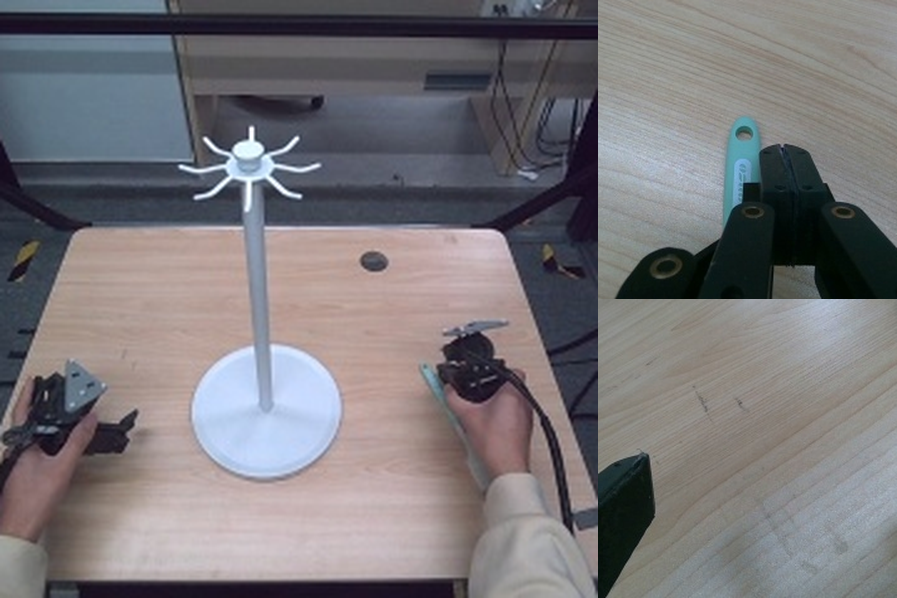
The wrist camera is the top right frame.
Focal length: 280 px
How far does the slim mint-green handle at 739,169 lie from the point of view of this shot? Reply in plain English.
Close to 3.9in.
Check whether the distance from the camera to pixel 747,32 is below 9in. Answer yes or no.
yes
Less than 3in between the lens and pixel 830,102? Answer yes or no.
no
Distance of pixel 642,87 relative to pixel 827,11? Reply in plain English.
It's about 4.3in.
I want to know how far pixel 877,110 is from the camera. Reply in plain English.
Roughly 5.2in from the viewpoint.
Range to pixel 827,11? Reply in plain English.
Close to 6.0in.
